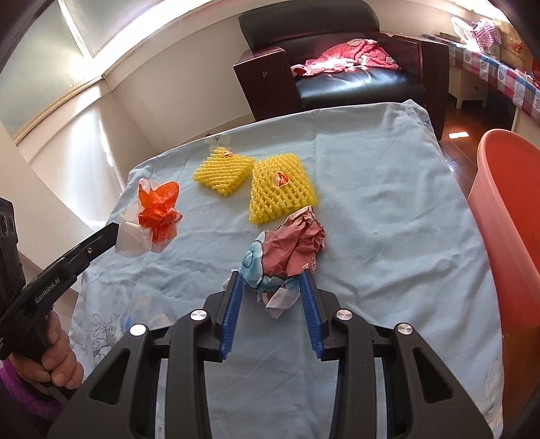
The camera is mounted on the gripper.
The camera is separated from point (x=408, y=159) by 0.18 meters.
Point (x=279, y=256) has a depth from the camera of 0.13 meters.
Checking point (x=96, y=171) against point (x=405, y=305), the one with less depth is point (x=405, y=305).
From the look of it, point (x=282, y=265) is 0.13 meters from the camera.
